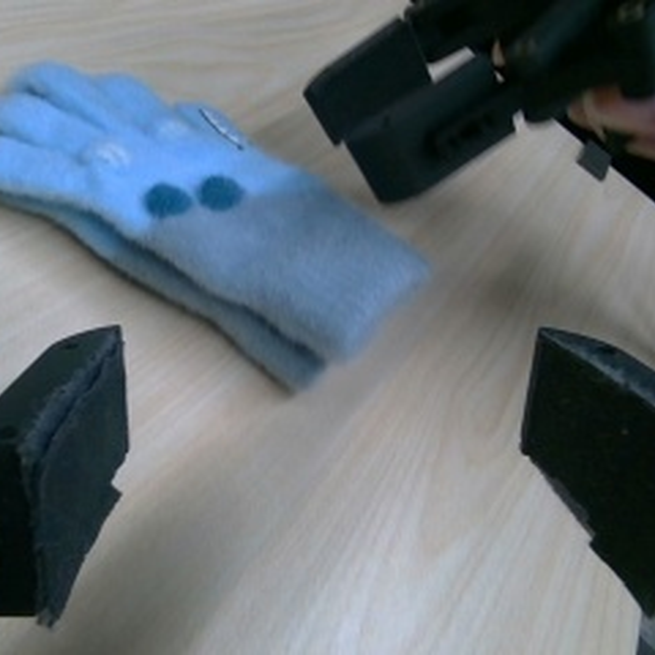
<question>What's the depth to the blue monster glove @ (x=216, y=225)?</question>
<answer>around 16.3 cm</answer>
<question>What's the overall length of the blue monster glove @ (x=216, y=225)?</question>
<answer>around 12.8 cm</answer>
